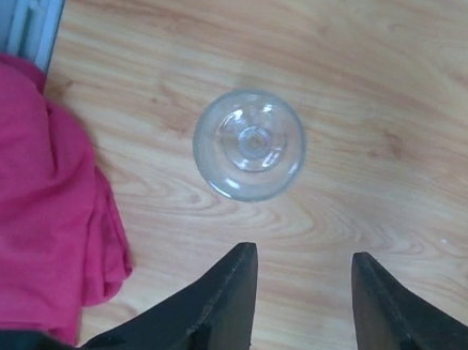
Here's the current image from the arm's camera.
<question>Would you say the pink cloth seen at (11, 253) is left or right of the gripper?
A) right
B) left</question>
<answer>B</answer>
<question>How far in front of the end effector tip, along its axis, is the pink cloth seen at (11, 253)?
A) 0.188 m
B) 0.027 m
C) 0.052 m
D) 0.099 m</question>
<answer>D</answer>
